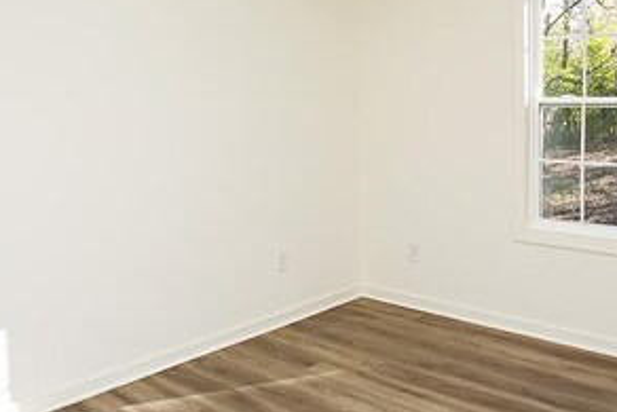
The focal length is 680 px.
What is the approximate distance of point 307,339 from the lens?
4.12m

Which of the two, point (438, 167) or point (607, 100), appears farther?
point (438, 167)

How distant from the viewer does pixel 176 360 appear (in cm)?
379

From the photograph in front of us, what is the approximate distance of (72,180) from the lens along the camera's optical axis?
130 inches

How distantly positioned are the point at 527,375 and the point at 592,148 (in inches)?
52.1

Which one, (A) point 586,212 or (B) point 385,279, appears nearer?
(A) point 586,212

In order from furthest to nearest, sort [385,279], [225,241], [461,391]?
[385,279]
[225,241]
[461,391]

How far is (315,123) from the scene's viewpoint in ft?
14.6

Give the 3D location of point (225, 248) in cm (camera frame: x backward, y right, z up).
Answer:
(-400, -47, -23)

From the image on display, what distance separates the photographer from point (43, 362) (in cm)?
330

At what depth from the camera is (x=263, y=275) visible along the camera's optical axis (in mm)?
4233

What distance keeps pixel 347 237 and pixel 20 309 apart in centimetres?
224

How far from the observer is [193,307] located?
3874 mm

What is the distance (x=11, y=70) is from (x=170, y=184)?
100cm

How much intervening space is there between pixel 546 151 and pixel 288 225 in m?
1.66

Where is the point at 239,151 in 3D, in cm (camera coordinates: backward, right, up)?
(-400, -40, 33)

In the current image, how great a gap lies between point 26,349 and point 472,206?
2.57 metres

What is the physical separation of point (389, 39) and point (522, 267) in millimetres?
1723

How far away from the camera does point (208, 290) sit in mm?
3939

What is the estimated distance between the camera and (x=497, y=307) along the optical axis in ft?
13.7

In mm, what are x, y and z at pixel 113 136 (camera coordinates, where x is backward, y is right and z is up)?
(-3412, -963, 358)

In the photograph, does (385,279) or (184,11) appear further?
(385,279)

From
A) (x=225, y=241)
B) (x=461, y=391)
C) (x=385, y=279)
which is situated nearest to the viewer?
(x=461, y=391)
